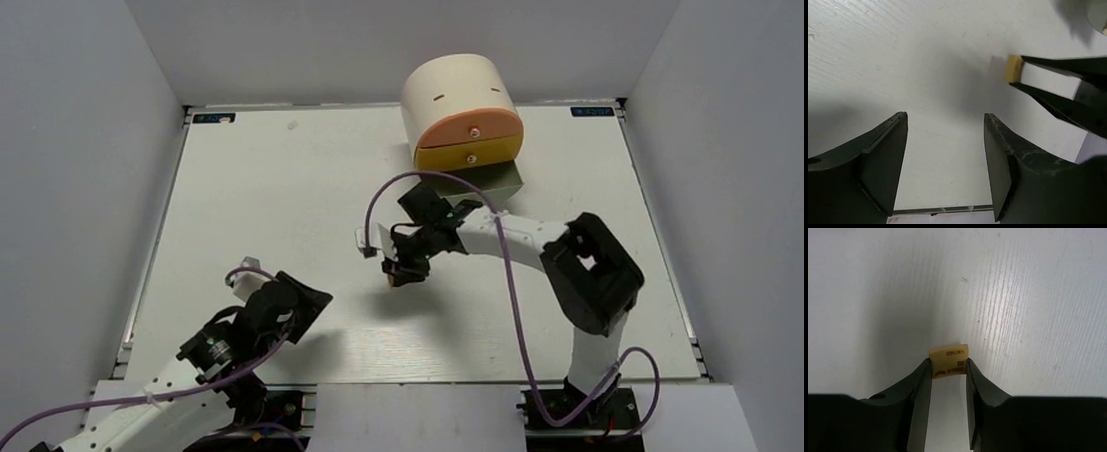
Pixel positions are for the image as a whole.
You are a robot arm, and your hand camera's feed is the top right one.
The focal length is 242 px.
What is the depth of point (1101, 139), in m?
0.730
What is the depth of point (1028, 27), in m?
0.332
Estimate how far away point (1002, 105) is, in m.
0.345
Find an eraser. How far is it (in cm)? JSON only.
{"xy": [1013, 68], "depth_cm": 27.6}
